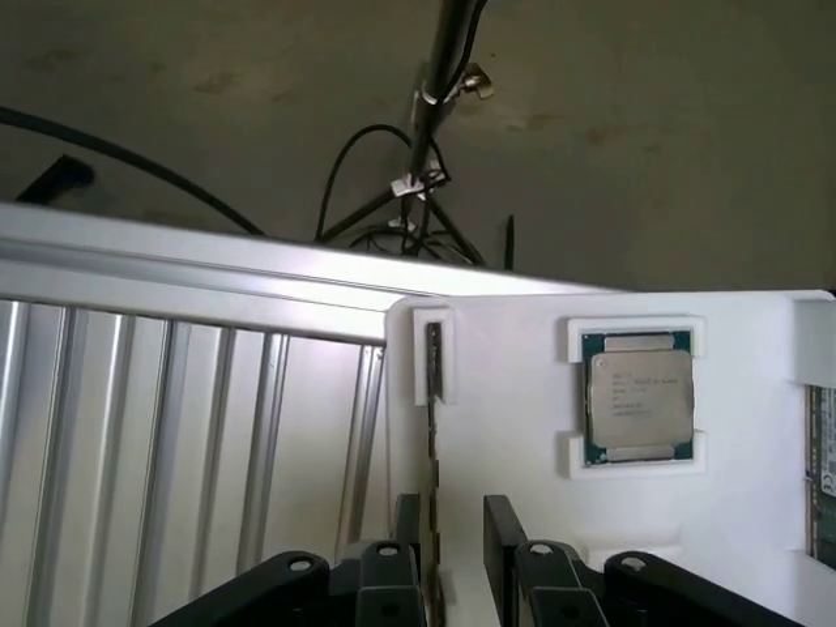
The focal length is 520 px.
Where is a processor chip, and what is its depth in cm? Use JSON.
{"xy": [640, 375], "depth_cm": 20.2}
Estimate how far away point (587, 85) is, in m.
1.128
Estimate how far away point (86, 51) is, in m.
1.037
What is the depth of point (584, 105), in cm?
112.6
